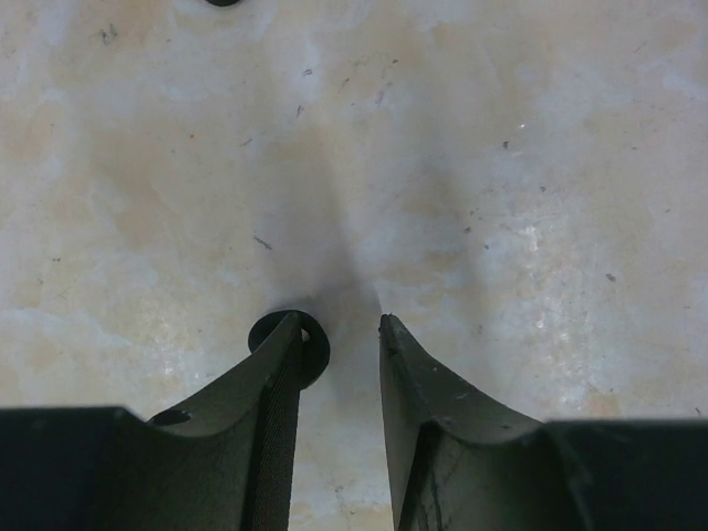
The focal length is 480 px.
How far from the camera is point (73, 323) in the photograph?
0.542ft

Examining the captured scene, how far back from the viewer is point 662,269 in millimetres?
153

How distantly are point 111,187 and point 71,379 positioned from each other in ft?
0.233

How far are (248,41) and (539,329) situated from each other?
132 millimetres

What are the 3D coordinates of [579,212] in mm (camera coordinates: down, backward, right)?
(-17, -152, 71)

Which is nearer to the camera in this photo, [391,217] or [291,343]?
[291,343]

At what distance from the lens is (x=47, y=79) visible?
0.155m

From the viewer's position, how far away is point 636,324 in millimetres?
156

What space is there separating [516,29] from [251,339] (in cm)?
13.0

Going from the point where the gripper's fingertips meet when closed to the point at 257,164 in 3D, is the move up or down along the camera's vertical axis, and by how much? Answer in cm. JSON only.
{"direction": "up", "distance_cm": 5.2}

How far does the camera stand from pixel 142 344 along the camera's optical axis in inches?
6.50

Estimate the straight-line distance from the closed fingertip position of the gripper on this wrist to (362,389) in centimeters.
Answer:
2.8

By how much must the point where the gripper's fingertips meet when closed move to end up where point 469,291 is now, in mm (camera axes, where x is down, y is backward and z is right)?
(-11, -8, 41)

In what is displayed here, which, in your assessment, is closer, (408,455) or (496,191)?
(408,455)

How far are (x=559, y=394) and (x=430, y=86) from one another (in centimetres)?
10.9

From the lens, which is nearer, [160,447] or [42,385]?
[160,447]

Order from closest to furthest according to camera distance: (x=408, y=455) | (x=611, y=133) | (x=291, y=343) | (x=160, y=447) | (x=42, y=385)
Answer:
(x=160, y=447)
(x=408, y=455)
(x=291, y=343)
(x=611, y=133)
(x=42, y=385)

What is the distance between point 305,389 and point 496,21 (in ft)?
0.436

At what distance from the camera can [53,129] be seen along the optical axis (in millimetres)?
157

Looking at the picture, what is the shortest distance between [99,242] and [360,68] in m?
0.105

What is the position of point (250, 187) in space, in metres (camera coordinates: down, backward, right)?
(-0.026, -0.156, -0.034)

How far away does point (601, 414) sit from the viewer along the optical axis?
160 millimetres

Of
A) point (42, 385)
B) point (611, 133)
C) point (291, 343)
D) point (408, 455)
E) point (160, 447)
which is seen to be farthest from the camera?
point (42, 385)

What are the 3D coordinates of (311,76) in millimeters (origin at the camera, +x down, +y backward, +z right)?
(-60, -151, -14)

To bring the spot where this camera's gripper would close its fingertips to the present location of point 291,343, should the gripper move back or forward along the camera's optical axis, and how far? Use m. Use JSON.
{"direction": "back", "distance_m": 0.031}

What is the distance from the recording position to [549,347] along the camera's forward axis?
158 mm

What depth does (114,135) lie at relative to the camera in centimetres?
15.6
